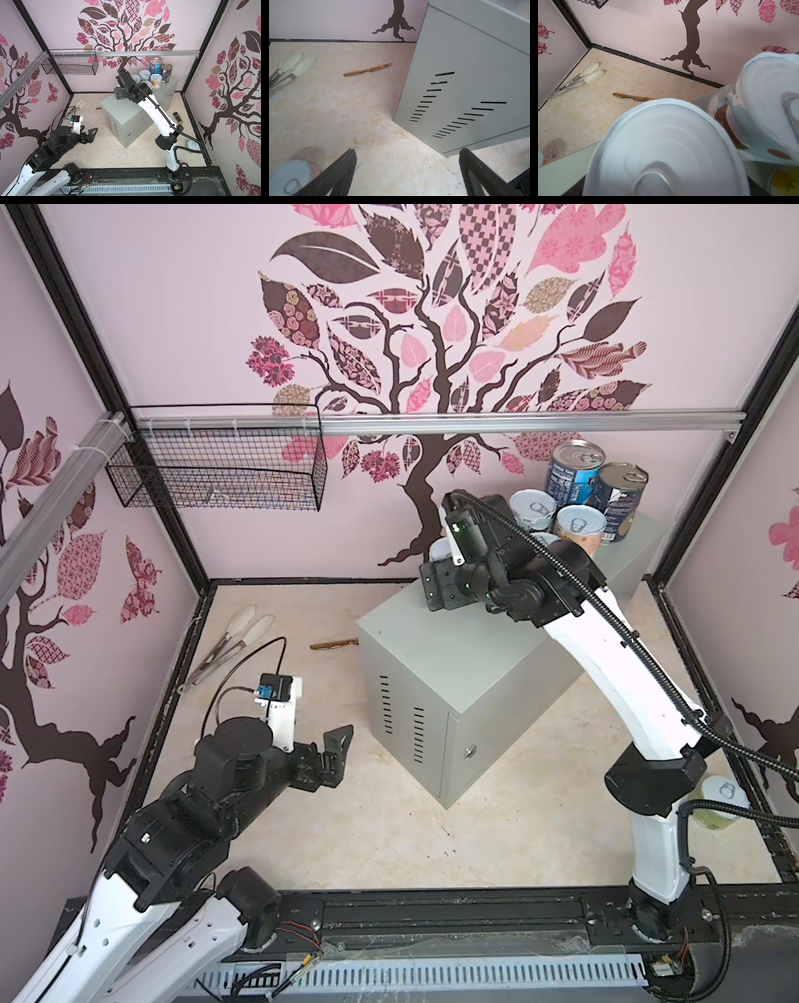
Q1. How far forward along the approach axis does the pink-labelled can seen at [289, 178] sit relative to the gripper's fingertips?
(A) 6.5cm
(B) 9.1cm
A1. A

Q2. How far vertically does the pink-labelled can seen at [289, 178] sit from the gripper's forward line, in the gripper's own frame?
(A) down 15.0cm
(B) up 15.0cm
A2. A

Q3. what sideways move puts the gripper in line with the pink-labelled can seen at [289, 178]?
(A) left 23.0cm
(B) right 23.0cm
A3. A

